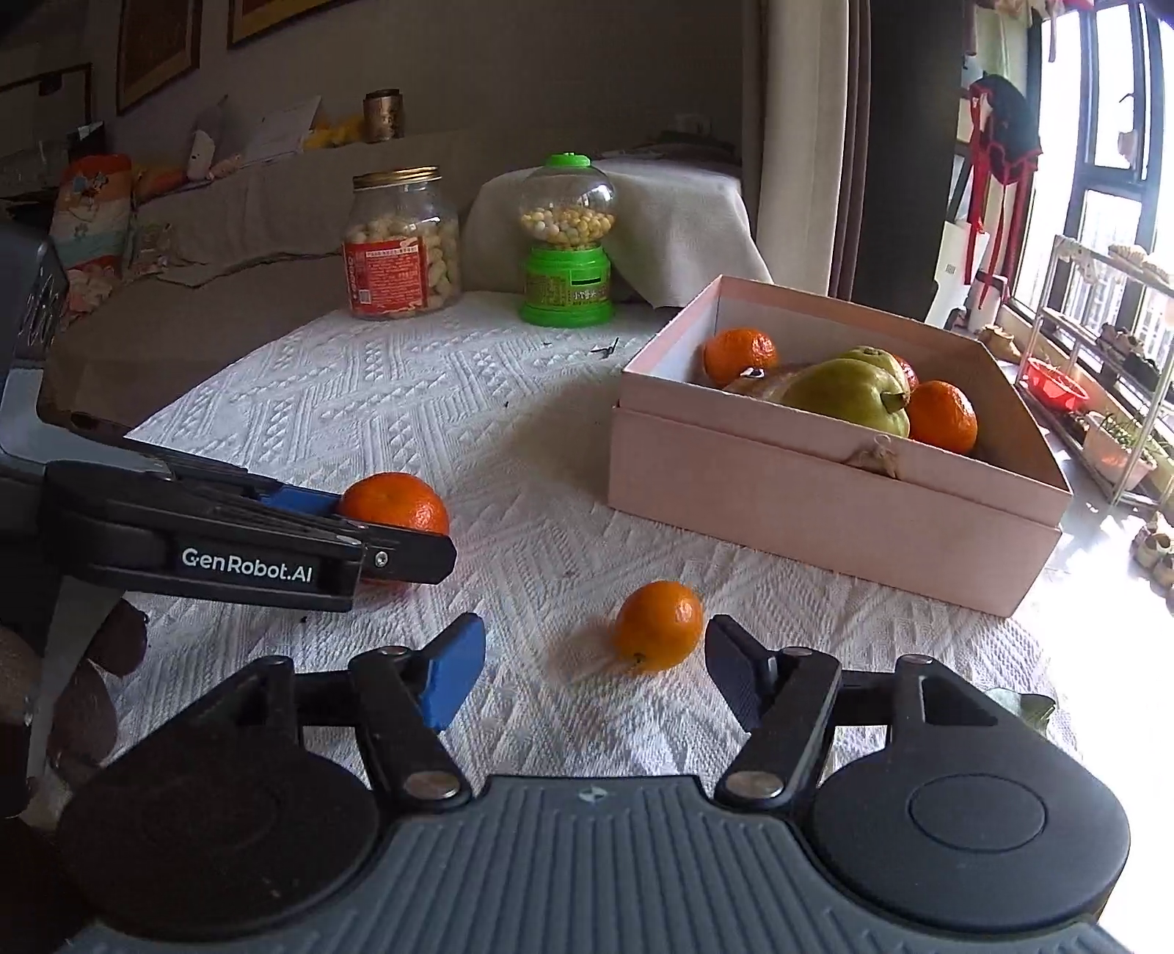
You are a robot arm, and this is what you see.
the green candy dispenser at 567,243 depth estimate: 428 millimeters
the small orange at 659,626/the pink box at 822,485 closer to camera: the small orange
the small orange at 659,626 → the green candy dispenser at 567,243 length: 364 millimeters
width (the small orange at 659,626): 32 millimeters
